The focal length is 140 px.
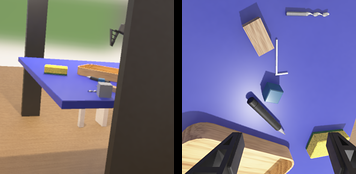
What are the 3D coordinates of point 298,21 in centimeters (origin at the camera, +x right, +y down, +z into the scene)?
(4.8, -10.4, 22.0)

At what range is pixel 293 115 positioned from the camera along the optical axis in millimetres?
331

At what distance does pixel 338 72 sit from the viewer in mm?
295

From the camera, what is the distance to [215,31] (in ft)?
0.67

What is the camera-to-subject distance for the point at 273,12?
0.21 metres

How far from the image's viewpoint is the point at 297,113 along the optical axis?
33.1 centimetres

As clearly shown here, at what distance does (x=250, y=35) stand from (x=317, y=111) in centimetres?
24.7

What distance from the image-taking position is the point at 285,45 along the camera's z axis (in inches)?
9.29

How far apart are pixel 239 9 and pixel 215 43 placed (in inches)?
2.28

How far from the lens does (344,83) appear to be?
31.5cm

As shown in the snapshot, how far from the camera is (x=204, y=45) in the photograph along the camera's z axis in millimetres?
209

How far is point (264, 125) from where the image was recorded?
32.4 cm

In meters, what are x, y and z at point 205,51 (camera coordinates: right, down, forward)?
(-0.093, -0.052, 0.213)

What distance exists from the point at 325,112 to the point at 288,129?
4.16 inches

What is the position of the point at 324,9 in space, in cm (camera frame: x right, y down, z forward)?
(8.9, -12.5, 21.9)

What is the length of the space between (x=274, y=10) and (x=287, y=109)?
201mm
